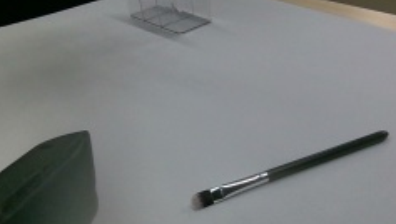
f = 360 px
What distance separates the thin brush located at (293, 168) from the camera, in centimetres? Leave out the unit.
24.7
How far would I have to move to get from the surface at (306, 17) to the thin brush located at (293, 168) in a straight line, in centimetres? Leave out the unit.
30.2
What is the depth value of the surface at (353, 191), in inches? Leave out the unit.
8.9
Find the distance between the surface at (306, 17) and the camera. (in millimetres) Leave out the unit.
484
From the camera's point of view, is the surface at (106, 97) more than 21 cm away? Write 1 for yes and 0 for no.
1
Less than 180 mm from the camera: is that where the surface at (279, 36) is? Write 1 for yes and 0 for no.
0
